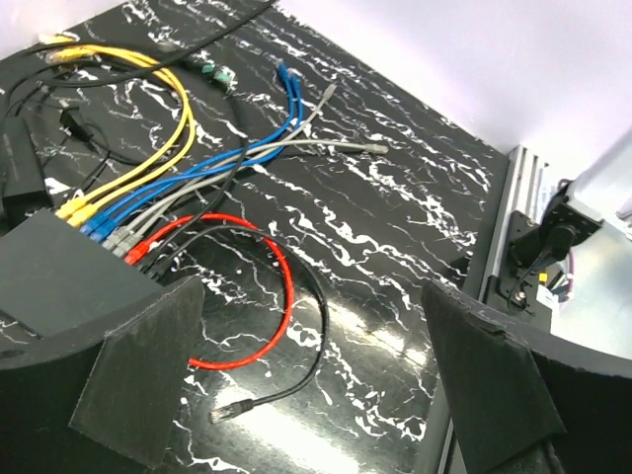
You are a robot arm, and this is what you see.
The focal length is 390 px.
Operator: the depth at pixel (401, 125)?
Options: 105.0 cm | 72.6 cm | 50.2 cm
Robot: 72.6 cm
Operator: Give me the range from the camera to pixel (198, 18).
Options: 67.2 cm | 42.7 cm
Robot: 67.2 cm
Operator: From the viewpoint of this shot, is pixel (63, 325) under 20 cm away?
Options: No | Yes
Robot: No
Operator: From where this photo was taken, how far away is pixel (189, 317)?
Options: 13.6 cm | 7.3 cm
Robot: 13.6 cm
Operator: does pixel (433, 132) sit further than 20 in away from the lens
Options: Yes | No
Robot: Yes
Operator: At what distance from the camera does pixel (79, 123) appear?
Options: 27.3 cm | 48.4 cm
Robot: 48.4 cm
